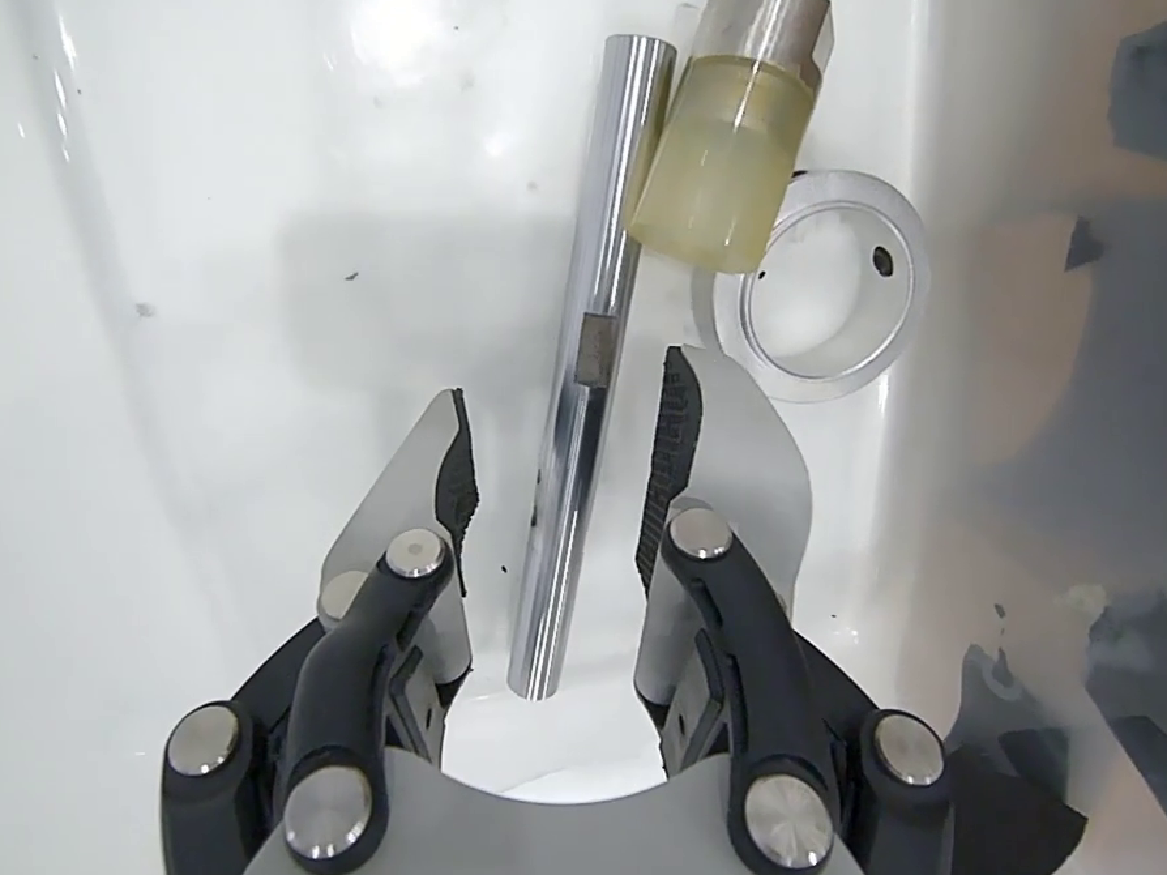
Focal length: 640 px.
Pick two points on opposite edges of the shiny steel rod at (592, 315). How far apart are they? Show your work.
Physical size: about 16.2 cm
Edges: (526, 698), (642, 35)
Size in the image = sqrt((642 - 526)^2 + (698 - 35)^2) = 673 px
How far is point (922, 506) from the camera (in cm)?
16.5
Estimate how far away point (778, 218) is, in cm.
13.2
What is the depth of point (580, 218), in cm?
13.3
